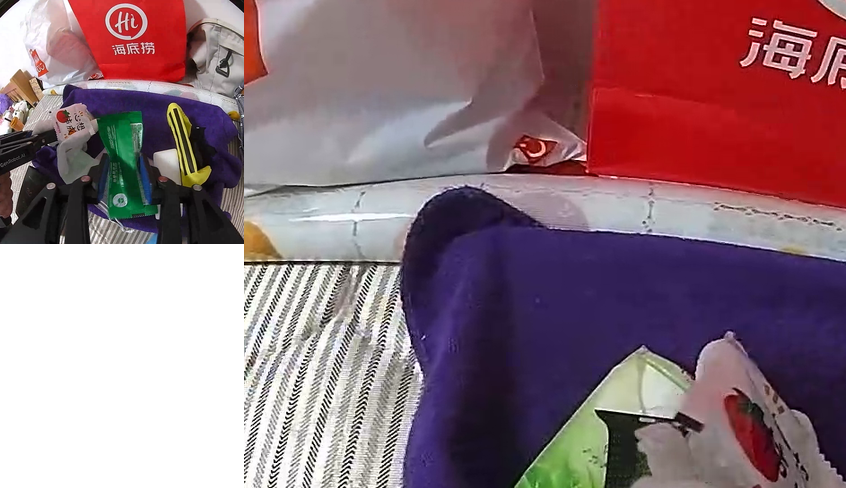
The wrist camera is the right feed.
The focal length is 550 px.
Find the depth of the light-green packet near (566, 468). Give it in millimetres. 155 millimetres
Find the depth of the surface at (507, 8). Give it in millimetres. 248 millimetres
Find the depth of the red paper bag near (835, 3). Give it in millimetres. 204 millimetres
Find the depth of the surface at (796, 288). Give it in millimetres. 206 millimetres
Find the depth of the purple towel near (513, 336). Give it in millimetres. 198 millimetres
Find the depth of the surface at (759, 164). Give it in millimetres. 270 millimetres
